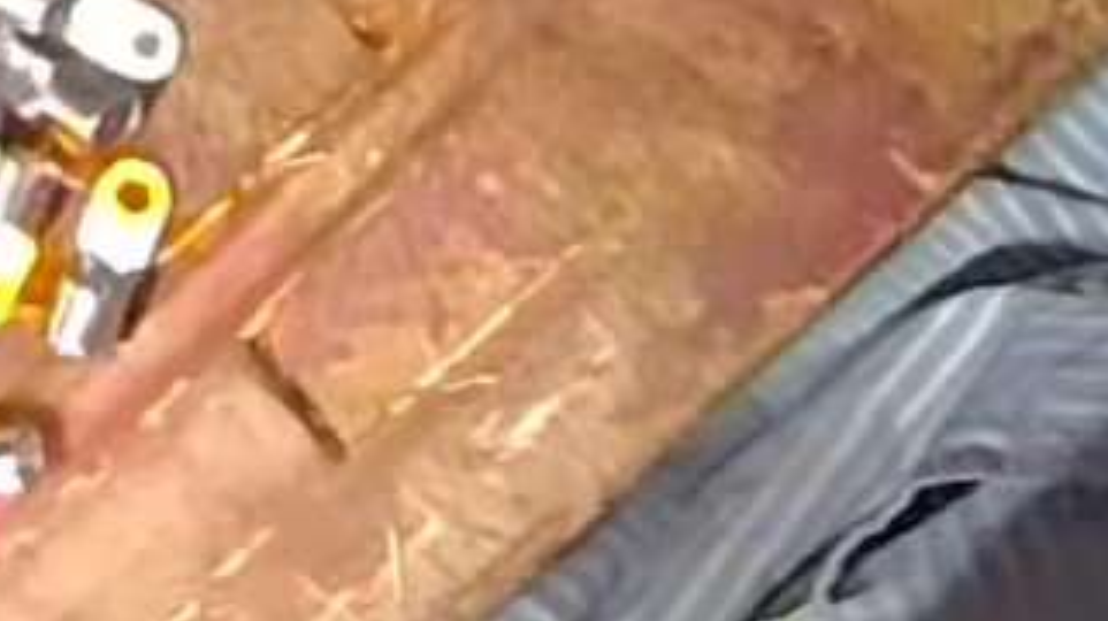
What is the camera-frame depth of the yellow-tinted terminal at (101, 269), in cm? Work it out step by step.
Edges: (139, 156), (82, 360)
Actual size parallel to the image plane ≈ 3.5 cm
Size in the image = √((139 - 82)² + (360 - 156)²) = 212 px
Focal length ≈ 1990 px
Depth = focal length × actual size / size in the image = 1990 × 3.5 / 212 = 32.9 cm
